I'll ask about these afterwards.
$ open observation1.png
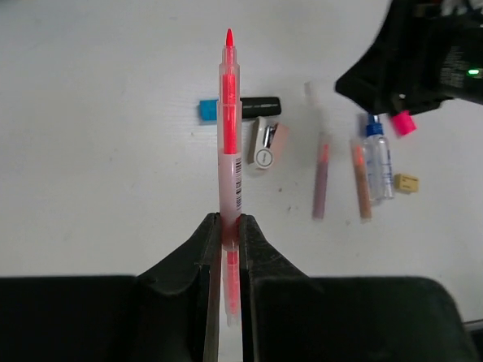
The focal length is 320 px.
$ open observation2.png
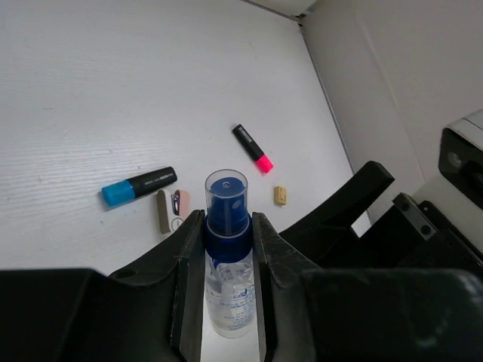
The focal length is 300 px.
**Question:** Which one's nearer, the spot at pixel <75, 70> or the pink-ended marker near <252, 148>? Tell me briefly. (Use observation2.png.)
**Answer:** Closer: the spot at pixel <75, 70>

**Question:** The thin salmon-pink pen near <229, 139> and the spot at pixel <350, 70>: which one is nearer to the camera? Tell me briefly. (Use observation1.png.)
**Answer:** The thin salmon-pink pen near <229, 139>.

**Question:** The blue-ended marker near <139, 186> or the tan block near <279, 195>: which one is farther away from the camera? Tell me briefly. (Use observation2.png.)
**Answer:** The tan block, I'd say.

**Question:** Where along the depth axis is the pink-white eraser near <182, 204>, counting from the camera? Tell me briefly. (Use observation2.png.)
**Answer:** 404 millimeters.

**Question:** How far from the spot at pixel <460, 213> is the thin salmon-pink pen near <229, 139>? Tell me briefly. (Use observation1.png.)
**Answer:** Somewhere around 507 millimeters.

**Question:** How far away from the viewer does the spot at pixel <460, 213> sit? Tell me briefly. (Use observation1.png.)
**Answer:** Somewhere near 490 millimeters.

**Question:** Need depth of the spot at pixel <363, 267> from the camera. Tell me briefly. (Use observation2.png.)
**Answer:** Depth: 207 millimeters.

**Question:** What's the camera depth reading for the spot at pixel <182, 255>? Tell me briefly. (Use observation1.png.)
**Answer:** It's roughly 94 millimeters from the lens.

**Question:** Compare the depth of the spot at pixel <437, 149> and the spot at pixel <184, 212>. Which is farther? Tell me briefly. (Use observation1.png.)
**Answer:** The spot at pixel <437, 149> is the more distant one.

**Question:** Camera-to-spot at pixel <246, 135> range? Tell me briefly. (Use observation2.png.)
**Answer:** 545 millimeters from the camera.

